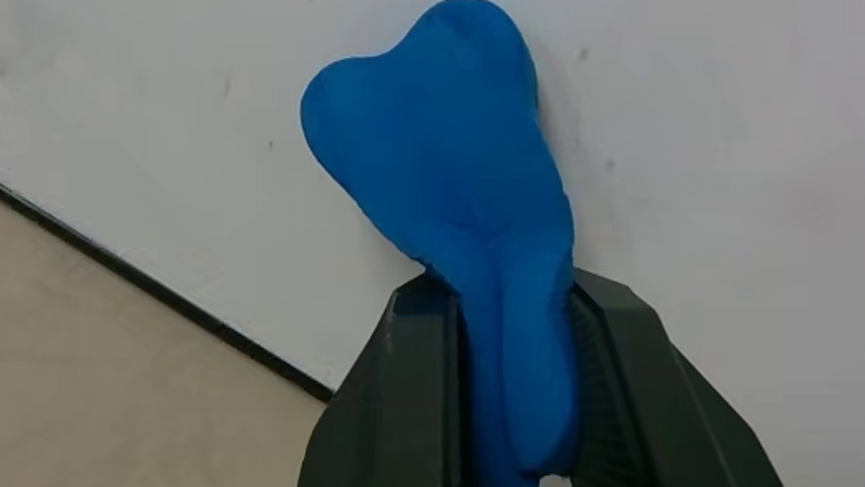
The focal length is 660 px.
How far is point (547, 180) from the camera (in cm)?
9.3
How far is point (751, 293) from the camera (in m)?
0.11
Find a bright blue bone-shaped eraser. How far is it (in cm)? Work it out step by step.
Pixel: (424, 128)
Opposite edges: (395, 47), (575, 443)
Size in pixels = √((575 - 395)² + (443 - 47)²) = 435 px
Real size ≈ 6.1 cm
Depth = focal length · real size / size in pixels = 660 · 6.1 / 435 = 9.3 cm
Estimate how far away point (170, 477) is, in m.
0.13
